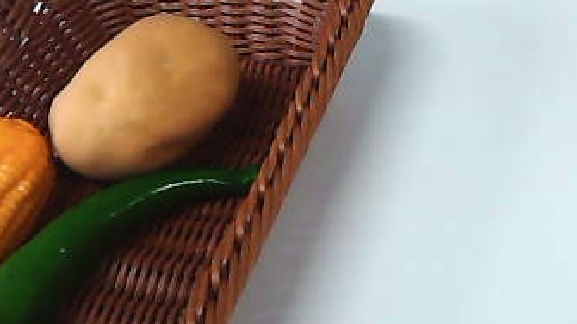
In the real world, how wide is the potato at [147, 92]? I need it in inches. It measures about 2.3 inches.
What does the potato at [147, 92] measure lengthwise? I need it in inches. It's about 3.5 inches long.
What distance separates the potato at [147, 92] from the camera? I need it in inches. Roughly 12.8 inches from the viewpoint.
